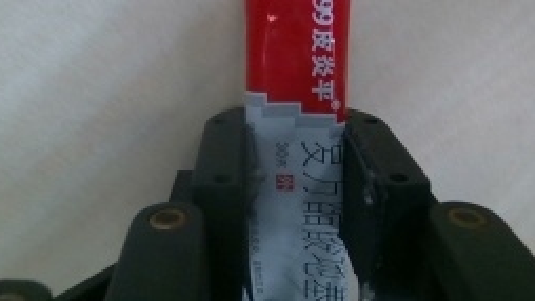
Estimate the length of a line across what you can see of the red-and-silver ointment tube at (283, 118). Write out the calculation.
Actual size ≈ 1.9 cm
Endpoints: (248, 119), (345, 118)
Size in the image = sqrt((345 - 248)^2 + (119 - 118)^2) = 97 px
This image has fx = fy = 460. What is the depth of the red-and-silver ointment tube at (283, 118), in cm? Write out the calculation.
Distance = focal length * actual size / size in the image = 460 * 1.9 / 97 = 9.0 cm
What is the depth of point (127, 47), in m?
0.10
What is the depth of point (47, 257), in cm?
10.9
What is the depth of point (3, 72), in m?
0.10
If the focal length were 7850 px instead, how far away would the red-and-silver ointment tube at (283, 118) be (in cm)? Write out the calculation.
Distance = focal length * actual size / size in the image = 7850 * 1.9 / 97 = 153.8 cm
